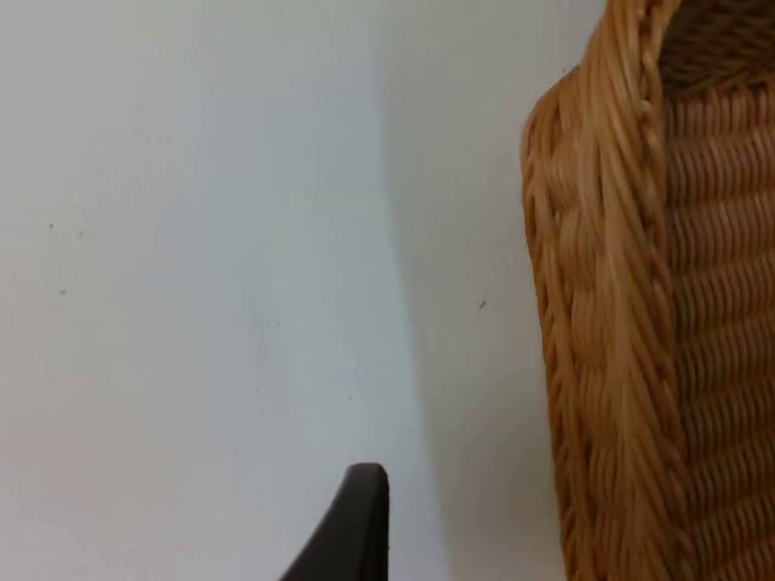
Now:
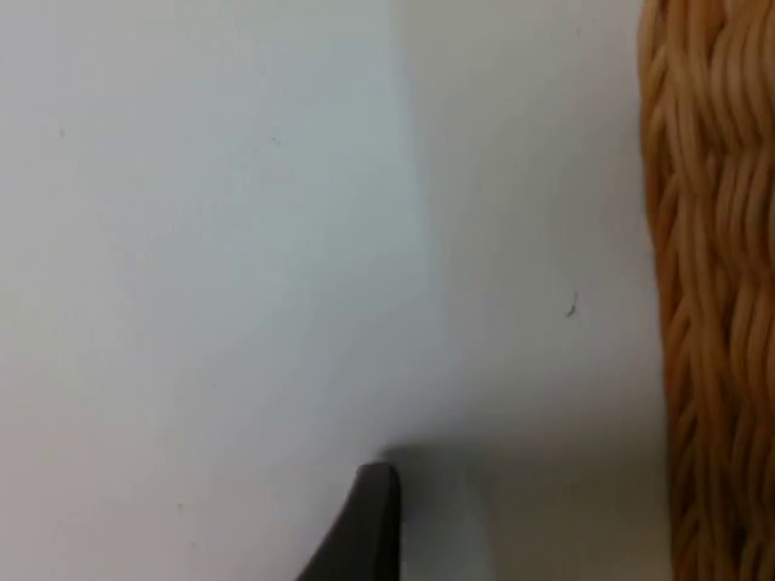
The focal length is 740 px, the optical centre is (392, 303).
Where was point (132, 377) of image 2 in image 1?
[238, 305]
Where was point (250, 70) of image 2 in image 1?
[308, 143]
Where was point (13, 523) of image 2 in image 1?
[172, 381]
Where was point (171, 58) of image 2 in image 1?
[267, 135]
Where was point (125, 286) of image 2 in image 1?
[238, 254]
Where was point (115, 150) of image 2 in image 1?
[237, 182]
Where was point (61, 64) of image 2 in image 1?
[213, 136]
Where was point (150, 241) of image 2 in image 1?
[252, 231]
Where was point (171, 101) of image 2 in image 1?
[266, 157]
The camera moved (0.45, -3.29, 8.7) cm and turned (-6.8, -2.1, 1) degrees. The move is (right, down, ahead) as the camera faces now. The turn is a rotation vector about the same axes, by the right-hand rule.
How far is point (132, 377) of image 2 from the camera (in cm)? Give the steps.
Same point in image 1: (238, 305)
Lens distortion: small
Corrected for the turn = (238, 305) rotated by (6.8, 2.1, -1) degrees = (265, 220)
Disparity in y = 220 − 377 = -157 px
Pixels from centre = 220 − 303 = -83 px
Depth = (focal length × move down − pixels from centre × move ahead) / disparity = (740 × (-3.29) − (-83) × 8.7) / (-157) = (-2434.6 − (-722.1)) / (-157) = -1712.5 / (-157) = 10.9 cm
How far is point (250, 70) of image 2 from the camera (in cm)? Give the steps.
Same point in image 1: (308, 143)
Lens distortion: small
Corrected for the turn = (308, 143) rotated by (6.8, 2.1, -1) degrees = (329, 50)
Disparity in x = 329 − 250 = 79 px
Pixels from centre = 329 − 392 = -63 px
Depth = (focal length × move right − pixels from centre × move ahead) / disparity = (740 × 0.45 − (-63) × 8.7) / 79 = (333 − (-548.1)) / 79 = 881.1 / 79 = 11.2 cm
